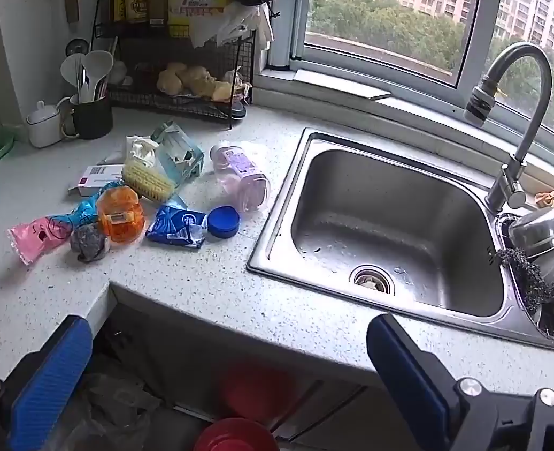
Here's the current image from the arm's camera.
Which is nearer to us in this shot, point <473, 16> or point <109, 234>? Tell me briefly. Closer: point <109, 234>
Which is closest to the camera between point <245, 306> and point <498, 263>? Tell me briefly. Point <245, 306> is in front.
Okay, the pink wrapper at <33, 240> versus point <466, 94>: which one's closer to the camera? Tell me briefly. The pink wrapper at <33, 240> is closer.
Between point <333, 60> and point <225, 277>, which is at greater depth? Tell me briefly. That's point <333, 60>.
